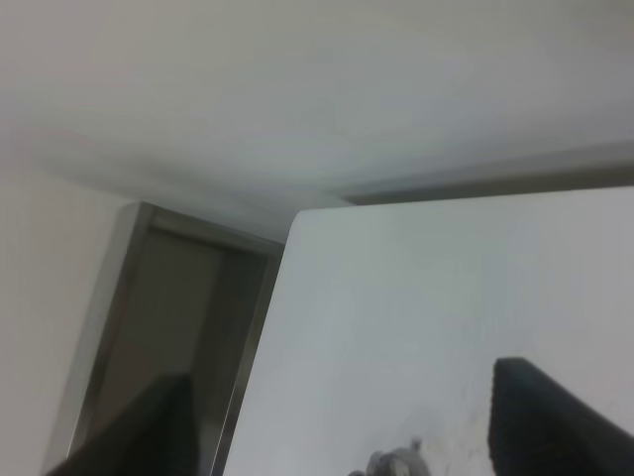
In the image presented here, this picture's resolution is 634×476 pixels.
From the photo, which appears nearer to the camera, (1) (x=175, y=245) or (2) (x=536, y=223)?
(2) (x=536, y=223)

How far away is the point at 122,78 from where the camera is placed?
582 mm

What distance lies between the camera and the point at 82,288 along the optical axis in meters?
1.99

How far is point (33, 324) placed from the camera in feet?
6.37

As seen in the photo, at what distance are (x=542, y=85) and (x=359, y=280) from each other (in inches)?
12.57

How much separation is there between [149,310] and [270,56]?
166.3 centimetres

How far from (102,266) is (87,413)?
0.47 m

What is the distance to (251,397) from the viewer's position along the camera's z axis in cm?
81.8

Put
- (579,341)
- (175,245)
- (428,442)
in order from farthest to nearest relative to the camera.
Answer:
(175,245)
(428,442)
(579,341)

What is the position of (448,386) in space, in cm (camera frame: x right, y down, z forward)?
(10.5, 11.3, 47.1)

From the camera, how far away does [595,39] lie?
1.007ft

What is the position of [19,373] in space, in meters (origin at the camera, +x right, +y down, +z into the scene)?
(-0.951, 0.422, 1.941)

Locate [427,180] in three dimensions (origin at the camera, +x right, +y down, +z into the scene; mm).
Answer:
(125, -68, 661)

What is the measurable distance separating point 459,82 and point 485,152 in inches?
5.30

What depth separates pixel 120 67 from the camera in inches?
21.60

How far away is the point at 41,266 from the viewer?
1.93m

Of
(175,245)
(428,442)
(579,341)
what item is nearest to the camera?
(579,341)

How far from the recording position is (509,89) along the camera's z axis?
15.29 inches

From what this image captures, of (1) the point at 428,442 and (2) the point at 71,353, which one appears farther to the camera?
(2) the point at 71,353

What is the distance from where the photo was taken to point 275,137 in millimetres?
644

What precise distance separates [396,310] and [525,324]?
0.16 metres

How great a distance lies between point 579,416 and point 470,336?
0.38m

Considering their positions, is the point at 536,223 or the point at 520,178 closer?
the point at 536,223
